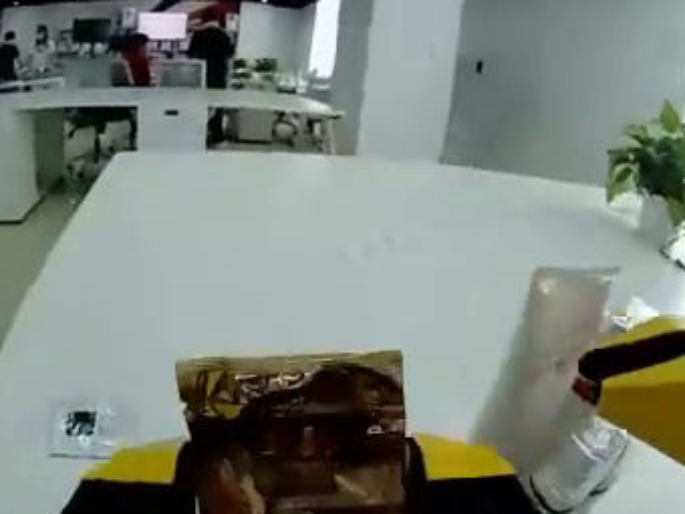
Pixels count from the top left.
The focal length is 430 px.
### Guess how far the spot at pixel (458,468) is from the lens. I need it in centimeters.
It's about 8.7 centimeters away.

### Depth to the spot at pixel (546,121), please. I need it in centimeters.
I'd estimate 263.9 centimeters.

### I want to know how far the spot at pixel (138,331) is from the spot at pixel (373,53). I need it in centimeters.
About 258.3 centimeters.

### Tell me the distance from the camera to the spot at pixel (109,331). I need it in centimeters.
The depth is 34.8 centimeters.

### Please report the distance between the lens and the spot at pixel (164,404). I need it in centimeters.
The depth is 28.8 centimeters.

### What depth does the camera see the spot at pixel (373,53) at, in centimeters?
Maybe 250.8 centimeters.

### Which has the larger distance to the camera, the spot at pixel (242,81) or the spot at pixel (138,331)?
The spot at pixel (242,81) is the farther one.

